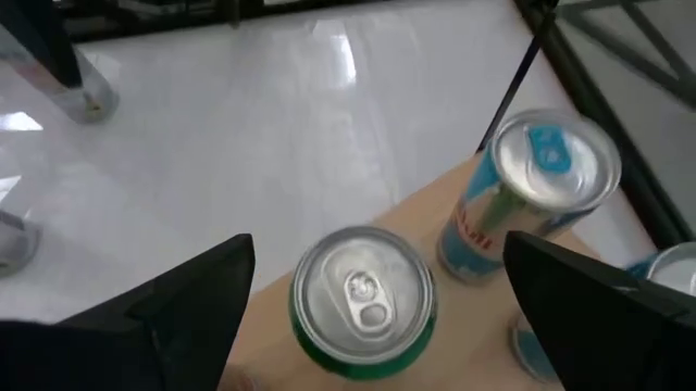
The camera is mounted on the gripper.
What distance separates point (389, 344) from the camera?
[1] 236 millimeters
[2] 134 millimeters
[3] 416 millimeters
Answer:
2
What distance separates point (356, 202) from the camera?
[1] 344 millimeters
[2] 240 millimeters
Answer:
1
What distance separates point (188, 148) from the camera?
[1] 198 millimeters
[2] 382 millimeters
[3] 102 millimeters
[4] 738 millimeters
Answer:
2
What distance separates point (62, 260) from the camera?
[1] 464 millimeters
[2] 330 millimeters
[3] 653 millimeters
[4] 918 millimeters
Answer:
2
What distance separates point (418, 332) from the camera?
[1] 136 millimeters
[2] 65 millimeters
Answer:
1
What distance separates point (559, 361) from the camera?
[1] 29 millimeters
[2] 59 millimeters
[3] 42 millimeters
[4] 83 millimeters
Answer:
4
